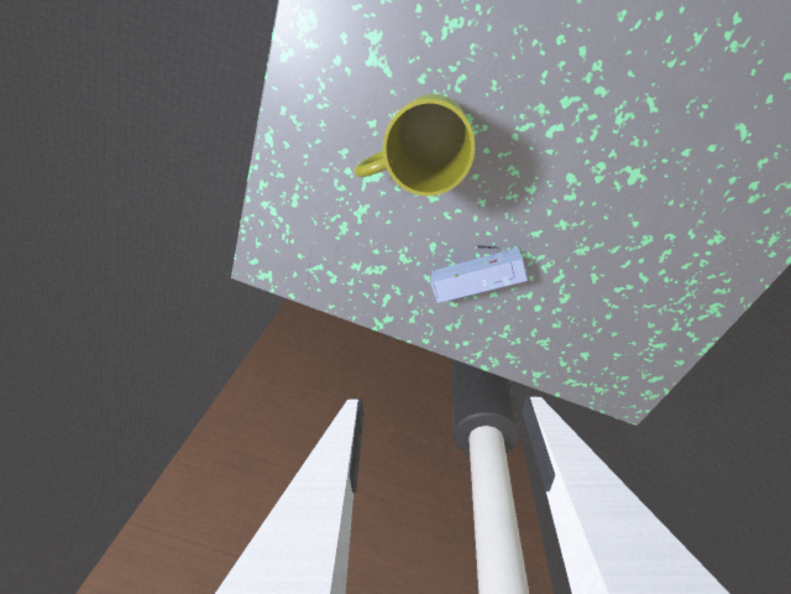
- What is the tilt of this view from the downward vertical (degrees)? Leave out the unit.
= 29
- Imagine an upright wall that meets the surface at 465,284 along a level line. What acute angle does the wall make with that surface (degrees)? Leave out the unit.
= 90
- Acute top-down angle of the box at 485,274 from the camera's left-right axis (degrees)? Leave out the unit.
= 19
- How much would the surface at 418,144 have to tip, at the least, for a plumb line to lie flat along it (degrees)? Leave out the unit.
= 90
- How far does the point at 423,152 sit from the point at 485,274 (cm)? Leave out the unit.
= 14
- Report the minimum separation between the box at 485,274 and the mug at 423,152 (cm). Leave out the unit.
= 11
